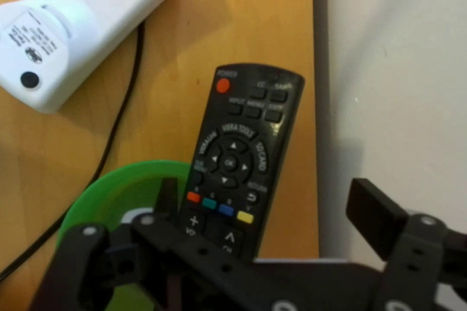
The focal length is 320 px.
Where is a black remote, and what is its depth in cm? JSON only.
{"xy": [257, 90], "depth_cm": 16.7}
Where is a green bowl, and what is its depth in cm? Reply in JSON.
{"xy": [123, 192], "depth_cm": 22.5}
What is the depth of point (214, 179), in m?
0.168
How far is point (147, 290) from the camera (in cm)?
11.2
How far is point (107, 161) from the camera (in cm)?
22.6
